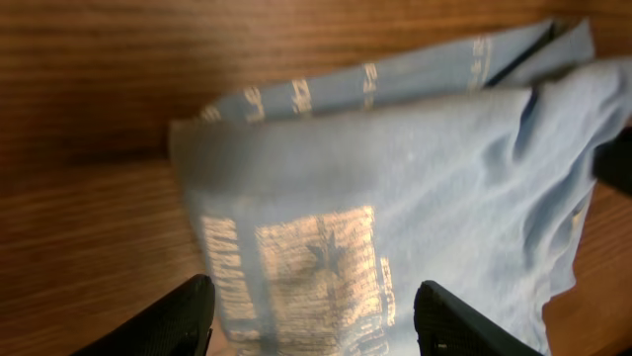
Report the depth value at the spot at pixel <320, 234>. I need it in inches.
5.7 in

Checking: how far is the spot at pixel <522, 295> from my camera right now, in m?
0.243 m

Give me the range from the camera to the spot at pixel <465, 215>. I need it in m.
0.188 m

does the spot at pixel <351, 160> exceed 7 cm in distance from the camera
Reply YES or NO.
YES

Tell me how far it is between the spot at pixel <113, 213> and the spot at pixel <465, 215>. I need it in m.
0.180 m

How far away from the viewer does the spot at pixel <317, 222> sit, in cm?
14.2 cm

